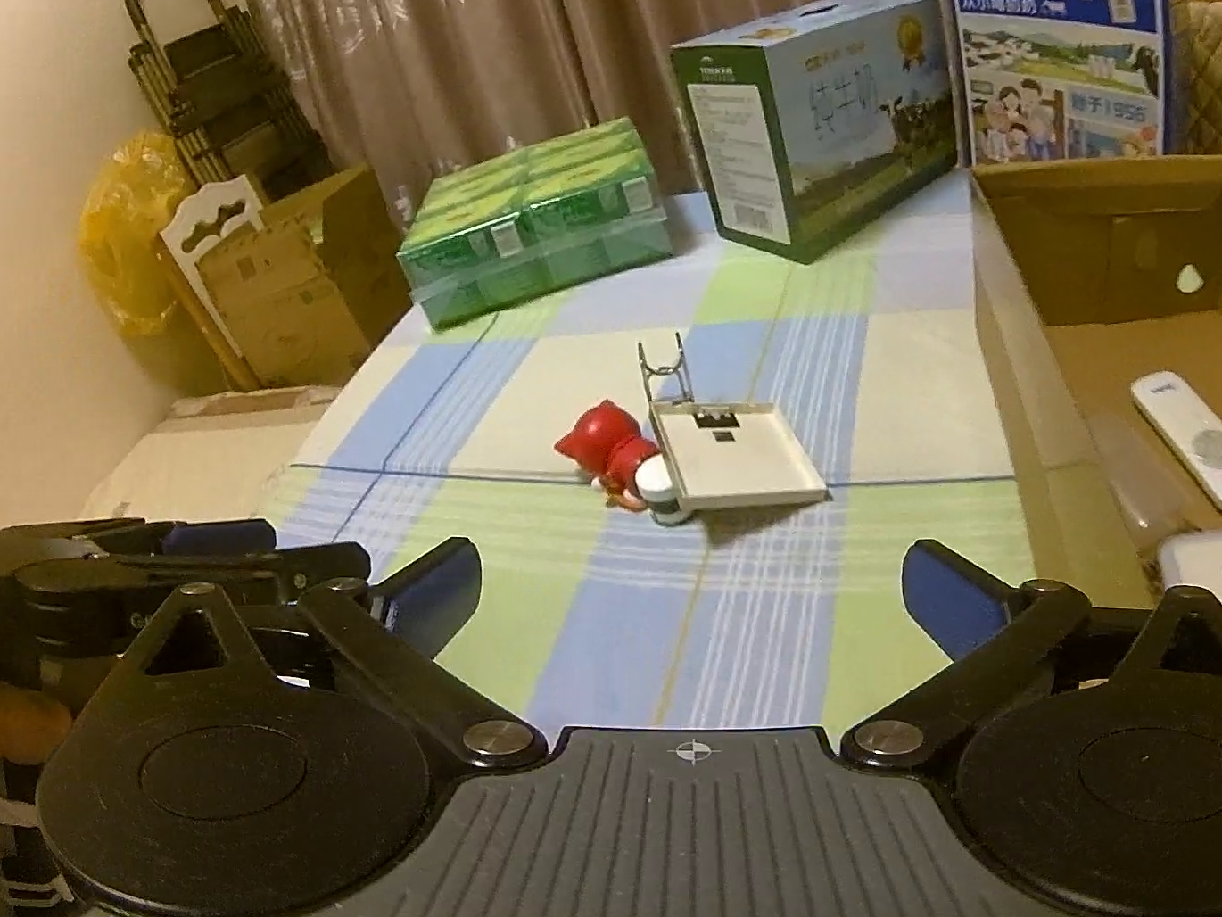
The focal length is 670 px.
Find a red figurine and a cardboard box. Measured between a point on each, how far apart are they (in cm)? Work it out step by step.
Red figurine: at (606, 446), depth ≈ 41.0 cm
Cardboard box: at (1068, 260), depth ≈ 39.8 cm
Difference across the image ≈ 33.1 cm
Depth difference = 41.0 - 39.8 = 1.2 cm
Distance = sqrt(difference across the image^2 + depth difference^2) = sqrt(33.1^2 + 1.2^2) = 33.1 cm
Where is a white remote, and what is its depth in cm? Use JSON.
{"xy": [1172, 406], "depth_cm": 32.7}
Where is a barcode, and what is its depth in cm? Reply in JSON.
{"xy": [507, 241], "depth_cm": 61.0}
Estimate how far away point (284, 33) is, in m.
1.527
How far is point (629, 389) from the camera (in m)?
0.504
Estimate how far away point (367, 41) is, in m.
1.492
